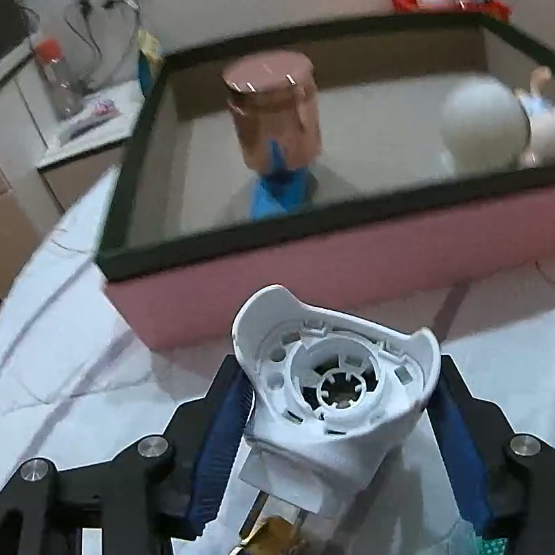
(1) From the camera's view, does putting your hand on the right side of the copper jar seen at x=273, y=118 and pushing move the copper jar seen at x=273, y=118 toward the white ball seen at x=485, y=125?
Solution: no
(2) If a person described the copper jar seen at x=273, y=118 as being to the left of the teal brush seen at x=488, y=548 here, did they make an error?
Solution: no
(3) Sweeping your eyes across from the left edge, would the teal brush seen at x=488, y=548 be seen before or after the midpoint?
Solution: after
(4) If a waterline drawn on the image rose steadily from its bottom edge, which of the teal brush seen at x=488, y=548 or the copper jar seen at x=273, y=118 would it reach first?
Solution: the teal brush
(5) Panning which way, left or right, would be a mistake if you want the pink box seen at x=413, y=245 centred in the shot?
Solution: left
